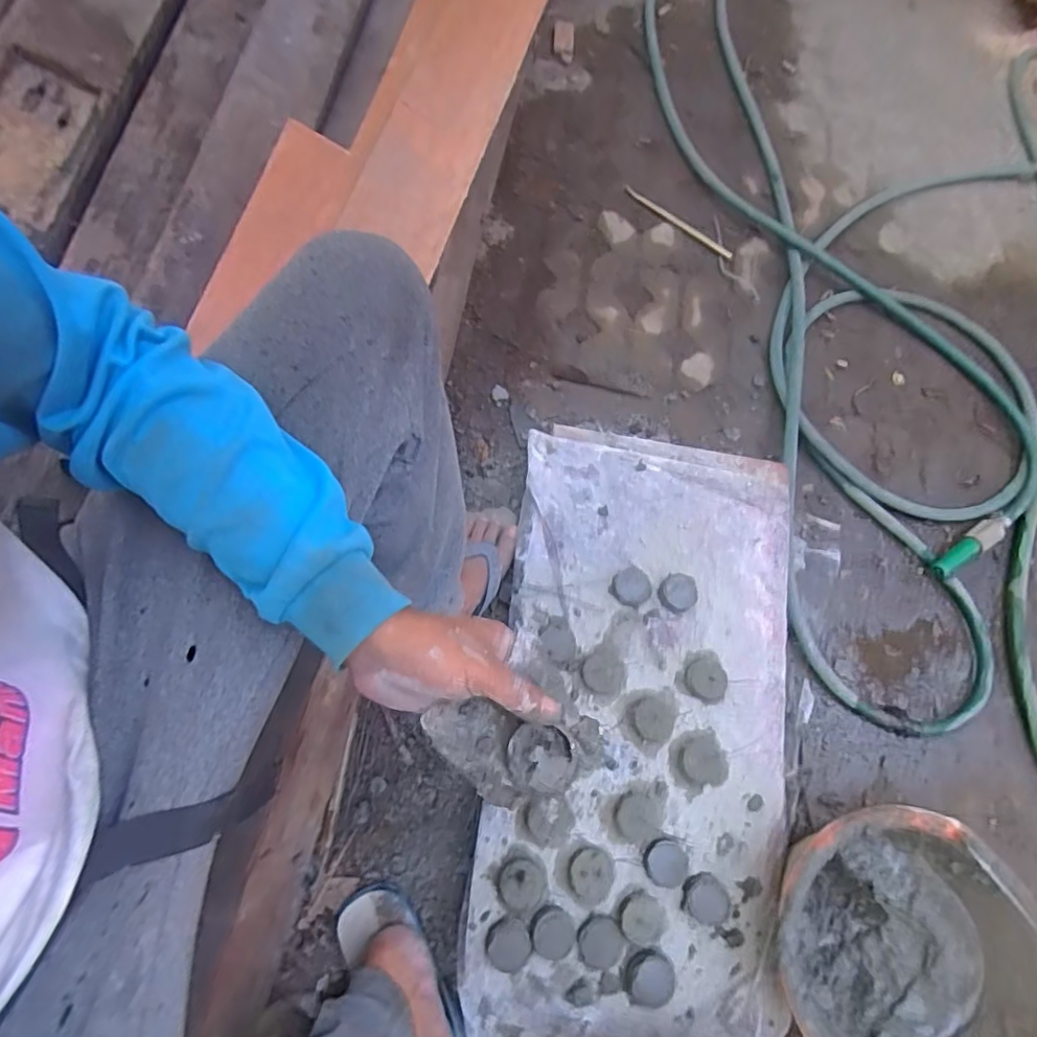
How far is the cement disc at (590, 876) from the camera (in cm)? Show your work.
Edges: (590, 845), (590, 906)
Real span ≈ 6.3 cm
Span in the image = 906 − 845 = 61 px
Focal length ≈ 600 px
Distance = focal length × real span ÷ span in the image = 600 × 6.3 ÷ 61 = 62.0 cm
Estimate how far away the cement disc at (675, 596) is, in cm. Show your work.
Edges: (677, 572), (677, 614)
Real span ≈ 4.9 cm
Span in the image = 614 − 572 = 42 px
Distance = focal length × real span ÷ span in the image = 600 × 4.9 ÷ 42 = 70.0 cm
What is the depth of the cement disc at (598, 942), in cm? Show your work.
Edges: (601, 914), (601, 971)
Real span ≈ 5.6 cm
Span in the image = 971 − 914 = 57 px
Distance = focal length × real span ÷ span in the image = 600 × 5.6 ÷ 57 = 58.9 cm
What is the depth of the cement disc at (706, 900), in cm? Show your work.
Edges: (706, 872), (706, 926)
Real span ≈ 5.4 cm
Span in the image = 926 − 872 = 54 px
Distance = focal length × real span ÷ span in the image = 600 × 5.4 ÷ 54 = 60.0 cm
